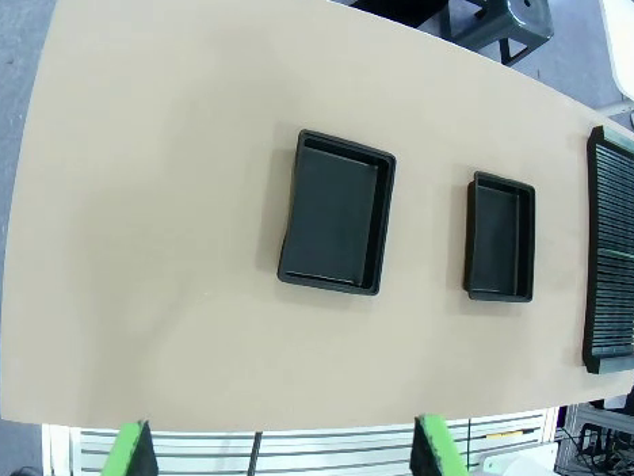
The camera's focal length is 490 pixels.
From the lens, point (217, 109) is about 58.0 cm away.
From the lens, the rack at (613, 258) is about 85.7 cm away.
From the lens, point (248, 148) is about 59.3 cm away.
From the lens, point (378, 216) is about 64.1 cm away.
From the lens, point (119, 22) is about 53.4 cm away.
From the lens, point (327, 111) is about 64.0 cm away.
